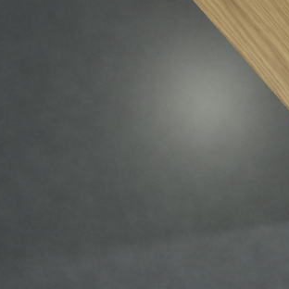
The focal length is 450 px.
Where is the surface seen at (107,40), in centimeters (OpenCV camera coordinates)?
(-8.9, -25.5, 110.1)

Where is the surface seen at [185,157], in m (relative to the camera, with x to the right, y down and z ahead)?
(0.110, 0.036, 1.188)

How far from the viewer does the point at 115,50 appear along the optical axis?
1.11 meters

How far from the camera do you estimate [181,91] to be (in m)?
1.13

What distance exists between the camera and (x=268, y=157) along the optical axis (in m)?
1.16

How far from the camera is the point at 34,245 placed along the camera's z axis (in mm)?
1331

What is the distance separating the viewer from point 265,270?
4.218 ft

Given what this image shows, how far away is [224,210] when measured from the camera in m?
1.23

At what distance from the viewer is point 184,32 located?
1.07 meters

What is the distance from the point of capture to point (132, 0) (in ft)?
3.48

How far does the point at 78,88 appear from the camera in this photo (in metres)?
1.15
